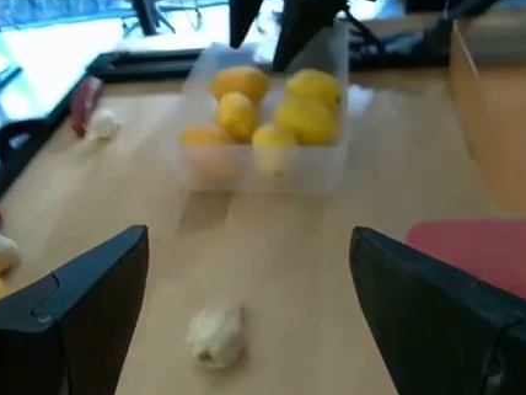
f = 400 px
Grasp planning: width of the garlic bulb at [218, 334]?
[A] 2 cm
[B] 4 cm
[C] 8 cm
[B] 4 cm

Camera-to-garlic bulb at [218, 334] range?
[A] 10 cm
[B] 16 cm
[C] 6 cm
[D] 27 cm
[D] 27 cm

